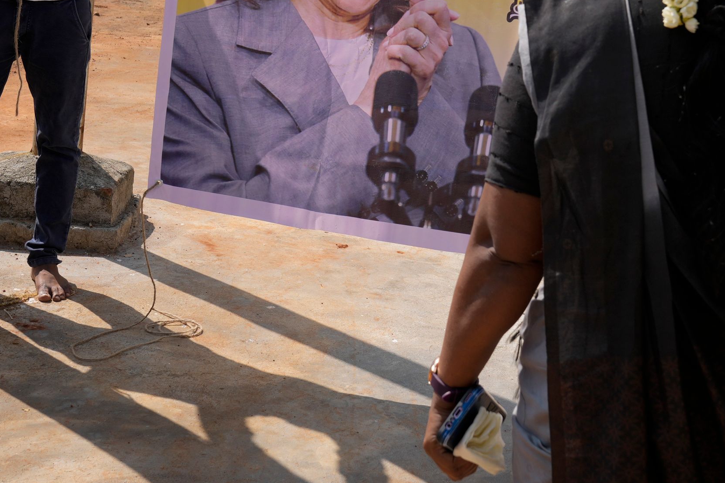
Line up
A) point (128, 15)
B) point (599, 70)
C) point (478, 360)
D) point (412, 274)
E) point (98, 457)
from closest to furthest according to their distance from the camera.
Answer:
point (599, 70) → point (478, 360) → point (98, 457) → point (412, 274) → point (128, 15)

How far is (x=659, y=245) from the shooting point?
1.45m

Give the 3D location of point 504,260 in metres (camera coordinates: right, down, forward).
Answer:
(0.20, 0.03, 1.64)

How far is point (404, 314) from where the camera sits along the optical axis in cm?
447

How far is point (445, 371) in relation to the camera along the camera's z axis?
1.78 metres

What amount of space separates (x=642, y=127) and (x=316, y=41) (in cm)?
236

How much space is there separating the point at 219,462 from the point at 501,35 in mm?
1530

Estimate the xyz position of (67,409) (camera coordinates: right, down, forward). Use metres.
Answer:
(-0.84, 0.48, 3.49)

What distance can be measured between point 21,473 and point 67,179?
1420 millimetres

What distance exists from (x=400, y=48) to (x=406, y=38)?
0.12 ft

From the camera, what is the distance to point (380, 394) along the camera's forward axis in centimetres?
377

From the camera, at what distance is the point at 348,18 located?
12.0ft

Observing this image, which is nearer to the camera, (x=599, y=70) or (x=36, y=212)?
(x=599, y=70)

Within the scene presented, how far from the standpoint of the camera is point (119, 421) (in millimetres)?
3446

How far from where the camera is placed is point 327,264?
4.95 metres

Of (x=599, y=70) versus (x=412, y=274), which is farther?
(x=412, y=274)

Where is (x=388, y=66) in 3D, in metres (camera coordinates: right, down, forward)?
(0.08, -0.55, 3.69)

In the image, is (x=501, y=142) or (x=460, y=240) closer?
(x=501, y=142)

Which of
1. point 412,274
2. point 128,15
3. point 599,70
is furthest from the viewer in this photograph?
point 128,15

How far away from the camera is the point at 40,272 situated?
4.35 metres

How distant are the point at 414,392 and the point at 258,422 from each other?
0.56m

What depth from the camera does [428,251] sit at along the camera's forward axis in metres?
5.30

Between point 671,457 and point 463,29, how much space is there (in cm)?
237
